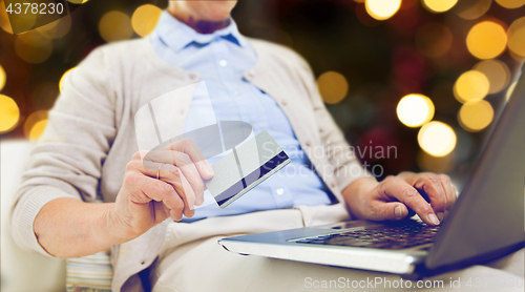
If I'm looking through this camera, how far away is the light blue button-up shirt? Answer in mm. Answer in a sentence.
It's roughly 641 millimetres from the lens.
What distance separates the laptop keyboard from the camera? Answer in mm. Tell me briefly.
About 398 millimetres from the camera.
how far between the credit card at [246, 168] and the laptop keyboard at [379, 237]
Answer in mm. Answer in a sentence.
It comes to 151 millimetres.
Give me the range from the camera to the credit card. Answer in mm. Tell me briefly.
Depth: 395 millimetres.
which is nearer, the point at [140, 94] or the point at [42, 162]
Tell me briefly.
the point at [42, 162]
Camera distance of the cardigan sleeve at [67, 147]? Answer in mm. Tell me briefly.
Depth: 563 millimetres.
